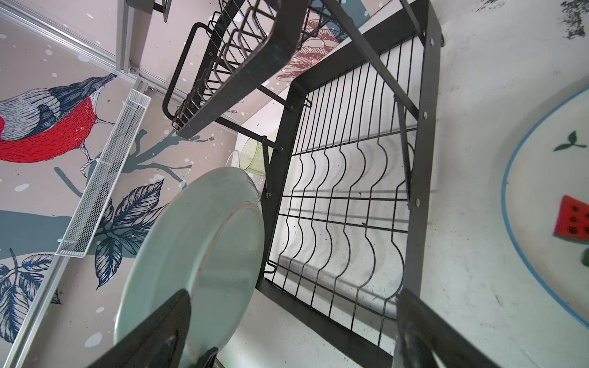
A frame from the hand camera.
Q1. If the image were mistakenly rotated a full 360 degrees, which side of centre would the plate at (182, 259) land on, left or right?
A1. left

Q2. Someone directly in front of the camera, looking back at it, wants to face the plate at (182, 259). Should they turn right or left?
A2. right

